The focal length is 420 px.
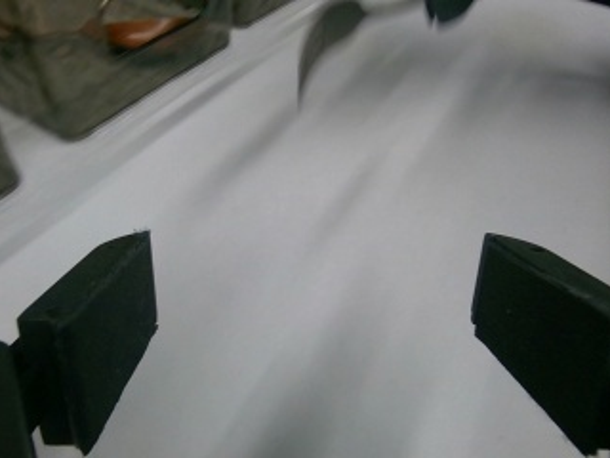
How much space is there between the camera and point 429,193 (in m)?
0.228

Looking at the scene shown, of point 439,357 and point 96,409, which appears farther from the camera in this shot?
point 439,357

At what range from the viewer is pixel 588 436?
2.76 inches

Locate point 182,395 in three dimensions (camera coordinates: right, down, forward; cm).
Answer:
(-4.2, 5.7, 13.9)

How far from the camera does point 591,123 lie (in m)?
0.300

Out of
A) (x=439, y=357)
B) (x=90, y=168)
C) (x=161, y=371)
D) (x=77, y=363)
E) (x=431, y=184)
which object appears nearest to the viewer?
(x=77, y=363)

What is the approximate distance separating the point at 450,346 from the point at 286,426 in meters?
0.073

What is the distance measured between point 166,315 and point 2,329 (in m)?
0.059

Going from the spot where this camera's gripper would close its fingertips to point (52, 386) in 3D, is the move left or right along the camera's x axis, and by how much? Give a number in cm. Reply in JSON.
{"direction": "left", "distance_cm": 4.1}

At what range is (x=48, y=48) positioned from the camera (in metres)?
0.176

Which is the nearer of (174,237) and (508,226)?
(174,237)

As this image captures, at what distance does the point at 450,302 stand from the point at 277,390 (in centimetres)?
8.5

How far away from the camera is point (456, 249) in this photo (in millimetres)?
204

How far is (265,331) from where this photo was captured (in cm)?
16.0

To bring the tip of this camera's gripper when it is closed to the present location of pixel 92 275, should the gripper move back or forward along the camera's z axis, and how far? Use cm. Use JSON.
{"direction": "back", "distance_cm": 4.1}

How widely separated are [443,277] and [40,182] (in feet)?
0.643

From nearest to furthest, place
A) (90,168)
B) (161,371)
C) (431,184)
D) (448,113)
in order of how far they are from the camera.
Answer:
1. (161,371)
2. (90,168)
3. (431,184)
4. (448,113)

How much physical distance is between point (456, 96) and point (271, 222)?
185 millimetres

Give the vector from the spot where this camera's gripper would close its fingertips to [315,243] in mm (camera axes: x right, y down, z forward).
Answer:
(2, -1, 80)

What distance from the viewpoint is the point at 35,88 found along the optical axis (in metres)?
0.192

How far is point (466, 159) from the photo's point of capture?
25.3cm

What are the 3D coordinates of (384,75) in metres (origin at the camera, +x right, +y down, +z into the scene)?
(0.057, -0.112, 0.306)

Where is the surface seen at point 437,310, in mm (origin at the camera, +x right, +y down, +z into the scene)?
(56, 34, 179)

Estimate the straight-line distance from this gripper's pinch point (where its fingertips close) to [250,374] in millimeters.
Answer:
61

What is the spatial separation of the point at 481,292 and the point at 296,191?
0.130 m

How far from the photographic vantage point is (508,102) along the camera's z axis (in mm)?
305
